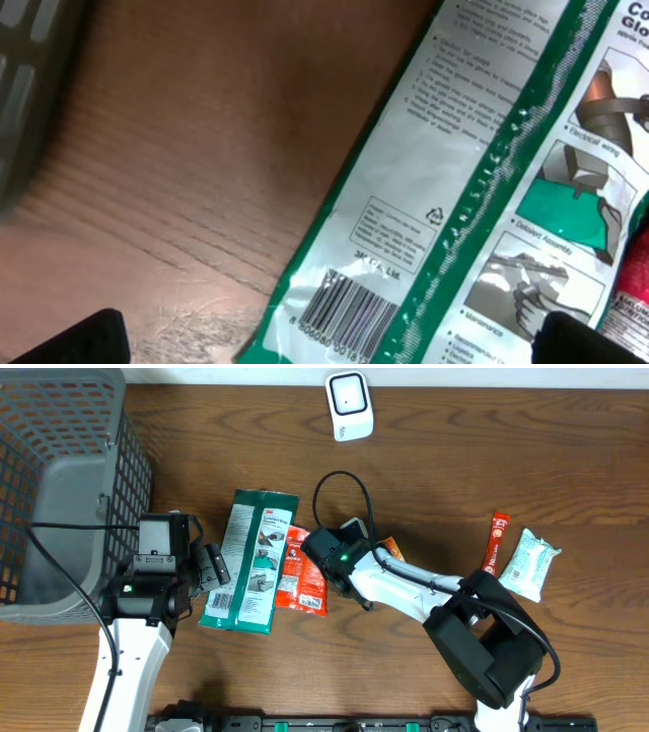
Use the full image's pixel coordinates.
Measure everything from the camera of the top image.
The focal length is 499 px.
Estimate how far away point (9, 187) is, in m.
0.212
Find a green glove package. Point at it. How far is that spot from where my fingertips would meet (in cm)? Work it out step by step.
Where the fingertips would meet: at (322, 339), depth ≈ 9.5 cm
Green glove package: at (524, 147), depth ≈ 22.5 cm
Forward = object depth - fingertip depth = 22.5 - 9.5 = 13.0 cm
Right of the fingertips ≈ 9.0 cm
Down from the fingertips ≈ -4.1 cm
Straight-line distance = √(forward² + right² + down²) = √(13.0² + 9.0² + (-4.1)²) = 16.3 cm
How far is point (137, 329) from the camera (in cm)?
23.4
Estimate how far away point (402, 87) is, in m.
0.232
